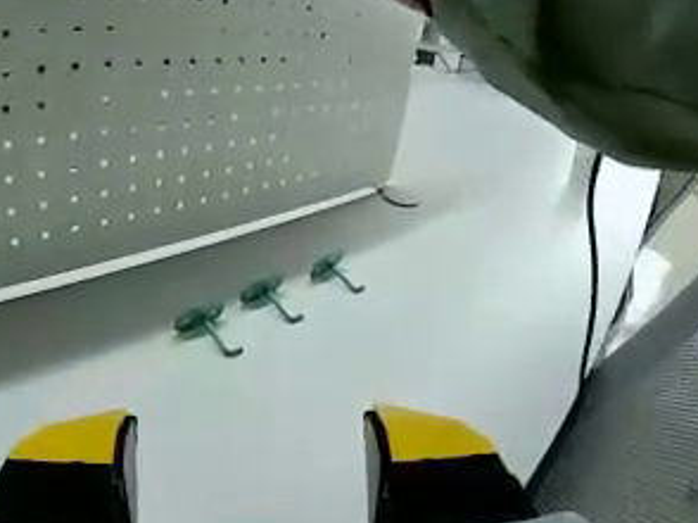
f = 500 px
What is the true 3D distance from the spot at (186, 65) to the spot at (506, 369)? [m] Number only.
0.357
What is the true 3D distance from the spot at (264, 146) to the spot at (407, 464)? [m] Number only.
0.416
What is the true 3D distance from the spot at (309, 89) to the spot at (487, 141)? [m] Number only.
0.703
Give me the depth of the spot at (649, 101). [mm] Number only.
167
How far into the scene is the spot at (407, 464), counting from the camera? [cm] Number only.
9.3
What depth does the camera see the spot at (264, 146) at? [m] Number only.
0.469
